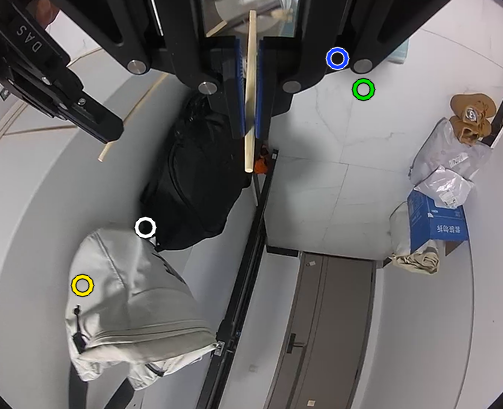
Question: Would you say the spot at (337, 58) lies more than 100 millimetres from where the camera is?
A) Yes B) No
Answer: B) No

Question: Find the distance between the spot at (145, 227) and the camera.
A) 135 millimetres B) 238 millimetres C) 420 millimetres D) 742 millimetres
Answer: C) 420 millimetres

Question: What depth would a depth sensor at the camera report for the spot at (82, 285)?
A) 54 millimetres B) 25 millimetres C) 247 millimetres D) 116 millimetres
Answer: C) 247 millimetres

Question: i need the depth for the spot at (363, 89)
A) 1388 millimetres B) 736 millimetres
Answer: B) 736 millimetres

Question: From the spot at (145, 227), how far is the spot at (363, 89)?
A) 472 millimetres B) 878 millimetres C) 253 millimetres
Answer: B) 878 millimetres

